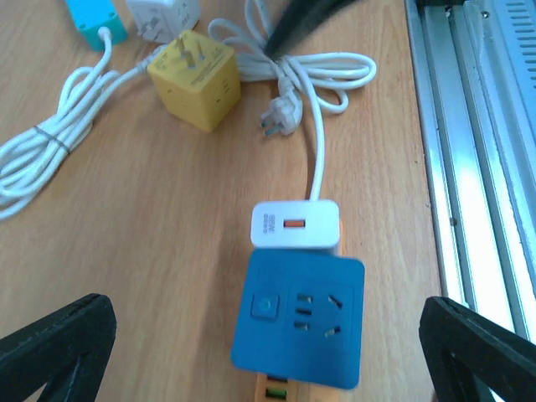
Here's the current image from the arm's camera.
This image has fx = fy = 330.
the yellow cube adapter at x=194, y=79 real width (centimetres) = 8.0
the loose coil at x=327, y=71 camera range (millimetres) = 314
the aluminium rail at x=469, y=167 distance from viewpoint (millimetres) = 279
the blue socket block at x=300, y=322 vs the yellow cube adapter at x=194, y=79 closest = blue socket block
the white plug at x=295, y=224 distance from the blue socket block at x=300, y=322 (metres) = 0.053
